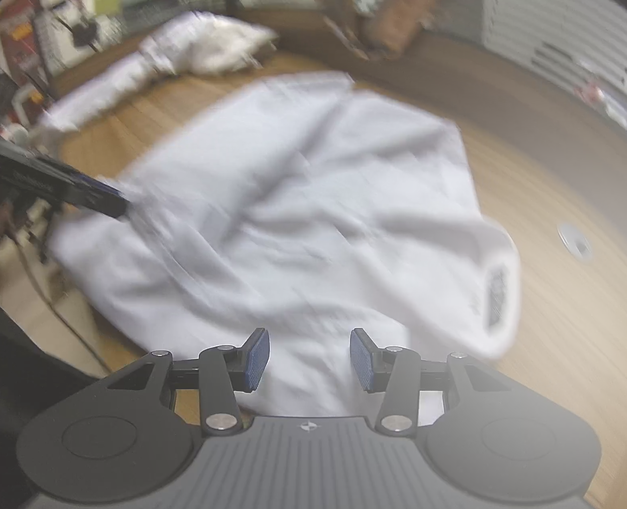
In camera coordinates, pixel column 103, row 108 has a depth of 0.513 metres.
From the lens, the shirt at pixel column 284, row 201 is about 0.290 metres away.
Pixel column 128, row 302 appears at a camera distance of 0.208 metres.
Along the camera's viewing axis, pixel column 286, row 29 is 0.630 metres out.
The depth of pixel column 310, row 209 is 0.278 metres.
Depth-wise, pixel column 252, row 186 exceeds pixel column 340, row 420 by 0.218 metres.
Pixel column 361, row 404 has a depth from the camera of 0.171 metres.
